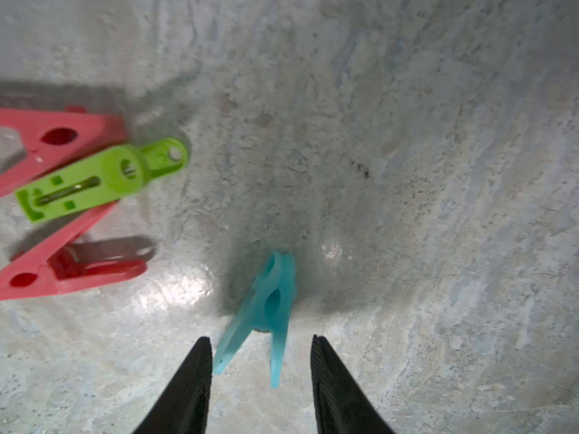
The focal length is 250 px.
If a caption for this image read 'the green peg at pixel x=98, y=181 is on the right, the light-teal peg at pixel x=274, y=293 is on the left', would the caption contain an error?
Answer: Yes
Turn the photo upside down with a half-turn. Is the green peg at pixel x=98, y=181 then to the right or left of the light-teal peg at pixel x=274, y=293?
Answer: Right
